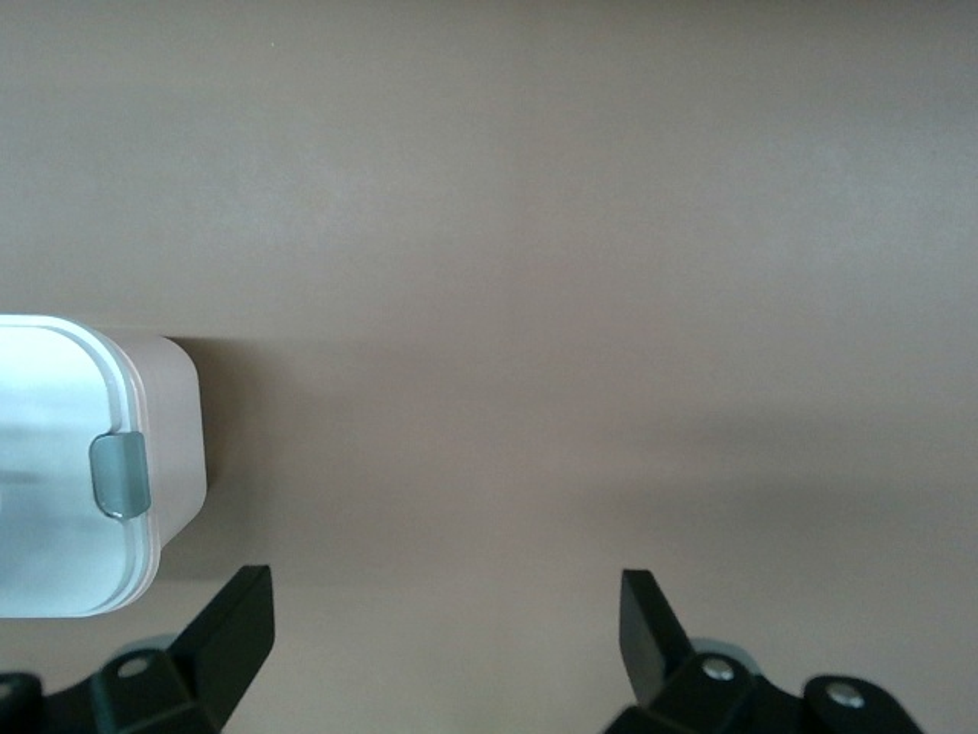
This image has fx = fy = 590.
- Tell me whether the jaws would still fall short of the box at [61, 459] once pushed 20 cm along their axis.
- Yep
- Looking down from my wrist, is the box at [61, 459] off to my left?
- Yep
